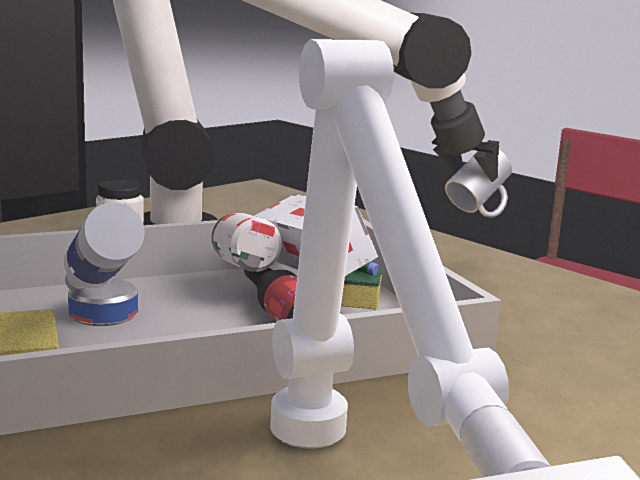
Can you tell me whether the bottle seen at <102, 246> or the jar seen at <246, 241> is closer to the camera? bottle
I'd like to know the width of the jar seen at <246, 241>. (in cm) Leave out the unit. 6.6
